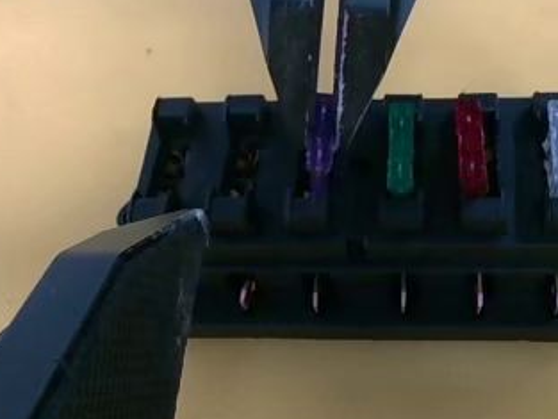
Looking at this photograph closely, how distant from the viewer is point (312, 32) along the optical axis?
0.12 metres

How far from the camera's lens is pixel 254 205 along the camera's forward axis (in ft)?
0.43

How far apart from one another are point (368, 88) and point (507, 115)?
31 millimetres

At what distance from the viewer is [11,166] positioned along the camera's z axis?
0.595 feet

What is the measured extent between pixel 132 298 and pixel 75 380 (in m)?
0.01

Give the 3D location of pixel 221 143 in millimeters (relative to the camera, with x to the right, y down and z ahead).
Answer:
(-11, -13, 140)

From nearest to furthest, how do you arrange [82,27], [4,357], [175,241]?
[4,357]
[175,241]
[82,27]

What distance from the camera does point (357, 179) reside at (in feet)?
0.43

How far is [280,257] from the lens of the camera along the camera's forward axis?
0.13 m

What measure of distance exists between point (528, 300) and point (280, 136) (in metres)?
0.06

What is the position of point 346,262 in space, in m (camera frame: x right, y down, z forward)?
(0.013, 0.010, 0.130)

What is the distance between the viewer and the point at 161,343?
8.7 centimetres

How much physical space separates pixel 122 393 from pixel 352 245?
61 millimetres

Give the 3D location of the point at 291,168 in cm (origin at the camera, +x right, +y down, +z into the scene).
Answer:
(0.3, -0.8, 13.2)

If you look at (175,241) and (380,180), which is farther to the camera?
(380,180)

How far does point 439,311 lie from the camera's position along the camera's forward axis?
0.14 metres

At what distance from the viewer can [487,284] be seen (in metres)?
0.13

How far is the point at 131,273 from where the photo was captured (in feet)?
0.26

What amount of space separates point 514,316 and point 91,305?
8.9cm

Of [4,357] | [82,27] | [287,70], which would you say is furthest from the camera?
[82,27]

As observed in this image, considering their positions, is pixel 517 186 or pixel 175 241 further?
pixel 517 186

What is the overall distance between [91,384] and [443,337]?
87mm
